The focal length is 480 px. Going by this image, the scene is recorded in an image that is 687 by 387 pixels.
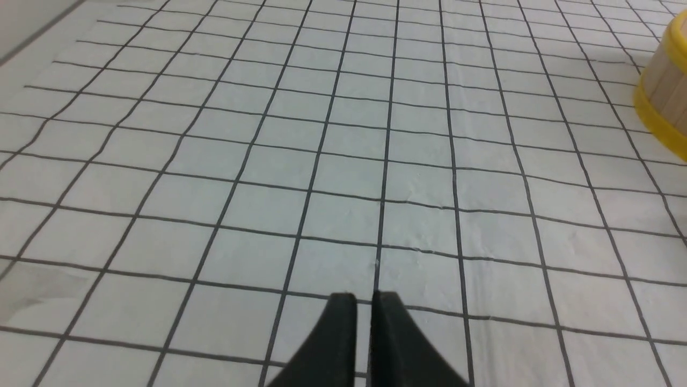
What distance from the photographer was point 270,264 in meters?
0.270

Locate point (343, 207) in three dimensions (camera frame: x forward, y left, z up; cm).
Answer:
(30.6, 0.2, -0.5)

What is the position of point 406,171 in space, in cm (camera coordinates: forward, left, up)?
(33.6, -4.2, 1.9)

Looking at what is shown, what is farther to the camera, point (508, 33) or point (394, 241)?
point (508, 33)

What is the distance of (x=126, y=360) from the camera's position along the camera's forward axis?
224mm

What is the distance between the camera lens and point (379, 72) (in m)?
0.435

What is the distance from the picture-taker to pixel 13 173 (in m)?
0.306

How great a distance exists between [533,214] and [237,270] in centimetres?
18.9

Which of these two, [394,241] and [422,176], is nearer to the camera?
[394,241]

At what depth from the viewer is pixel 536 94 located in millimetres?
428

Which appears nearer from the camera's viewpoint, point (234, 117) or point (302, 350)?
point (302, 350)

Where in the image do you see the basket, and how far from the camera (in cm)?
[666,102], 38.3 cm

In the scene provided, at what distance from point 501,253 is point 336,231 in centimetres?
9.8

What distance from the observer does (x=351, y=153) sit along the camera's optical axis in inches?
13.65

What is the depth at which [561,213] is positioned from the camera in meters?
0.317

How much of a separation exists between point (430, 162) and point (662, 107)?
0.202 meters

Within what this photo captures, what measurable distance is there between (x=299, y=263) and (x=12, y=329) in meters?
0.141

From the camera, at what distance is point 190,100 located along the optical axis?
0.380 metres
